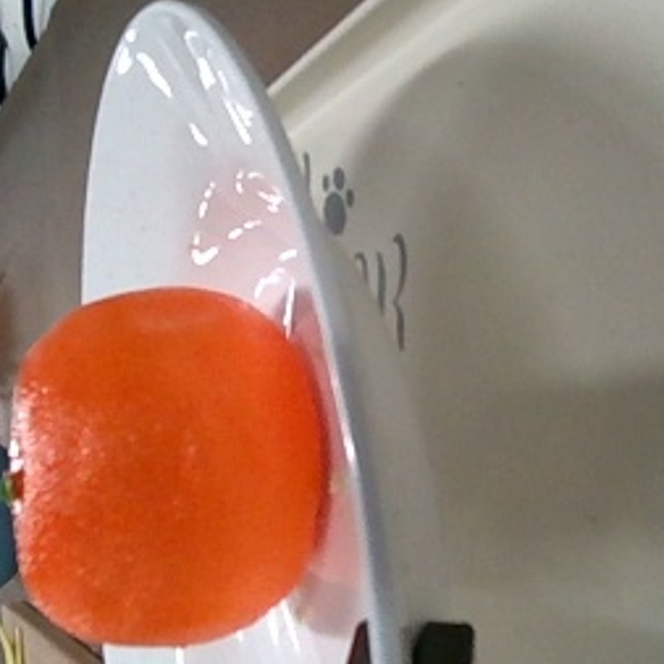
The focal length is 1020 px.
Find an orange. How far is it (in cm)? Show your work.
Location: (169, 476)
Edge pixels: (167, 290), (167, 644)
Size in pixels = 644 - 290 = 354 px
Real size: about 7.1 cm
Depth = focal length * real size / size in pixels = 1020 * 7.1 / 354 = 20.5 cm
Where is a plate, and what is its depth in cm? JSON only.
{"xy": [198, 200], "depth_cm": 24.3}
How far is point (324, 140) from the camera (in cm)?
29.4
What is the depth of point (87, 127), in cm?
53.0
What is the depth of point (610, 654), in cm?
20.3
